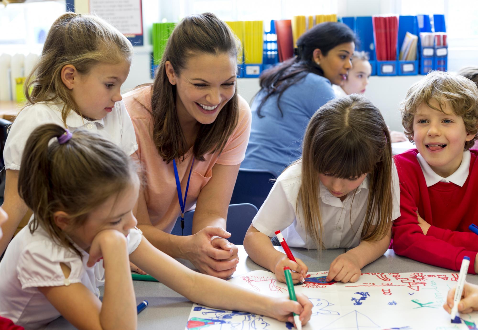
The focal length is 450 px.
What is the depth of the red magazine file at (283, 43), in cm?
314.1
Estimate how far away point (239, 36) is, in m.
3.166
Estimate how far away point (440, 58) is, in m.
3.010
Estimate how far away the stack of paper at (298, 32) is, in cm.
308.2
